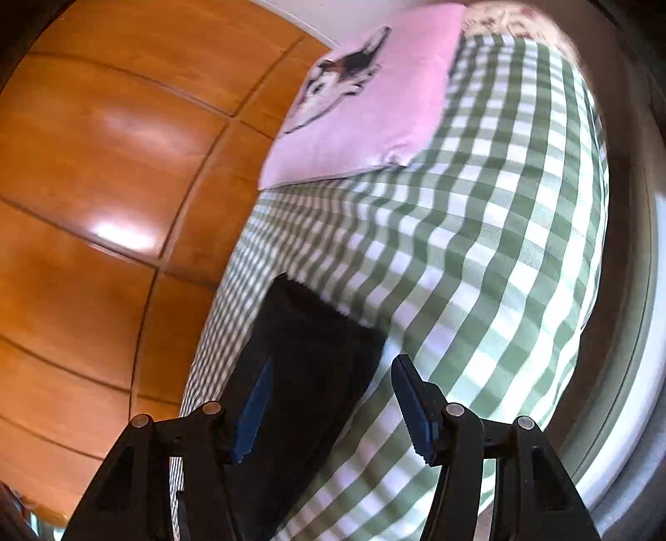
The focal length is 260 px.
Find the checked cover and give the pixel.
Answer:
(478,249)

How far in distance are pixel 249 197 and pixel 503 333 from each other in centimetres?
61.3

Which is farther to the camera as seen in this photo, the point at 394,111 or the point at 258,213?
the point at 258,213

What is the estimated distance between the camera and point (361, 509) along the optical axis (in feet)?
0.433

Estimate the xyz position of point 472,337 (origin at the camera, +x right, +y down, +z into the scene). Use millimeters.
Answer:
(80, 27, 127)

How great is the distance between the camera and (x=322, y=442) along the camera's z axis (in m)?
0.170

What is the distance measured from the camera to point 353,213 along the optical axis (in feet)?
0.790

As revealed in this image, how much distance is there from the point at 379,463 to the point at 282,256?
0.279 m

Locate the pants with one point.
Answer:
(308, 354)

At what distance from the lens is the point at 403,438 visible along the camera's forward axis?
0.445 feet

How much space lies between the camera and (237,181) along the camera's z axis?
1.833ft

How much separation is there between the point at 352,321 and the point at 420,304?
0.192ft

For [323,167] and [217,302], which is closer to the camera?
[323,167]

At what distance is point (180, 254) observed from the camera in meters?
0.540

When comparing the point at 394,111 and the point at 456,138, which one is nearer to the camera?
the point at 456,138

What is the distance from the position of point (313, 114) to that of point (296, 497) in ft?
1.500

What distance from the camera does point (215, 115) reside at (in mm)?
468

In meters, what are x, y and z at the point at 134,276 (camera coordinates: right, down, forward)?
(-0.472, -0.032, 0.486)

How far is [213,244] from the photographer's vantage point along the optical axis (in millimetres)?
578
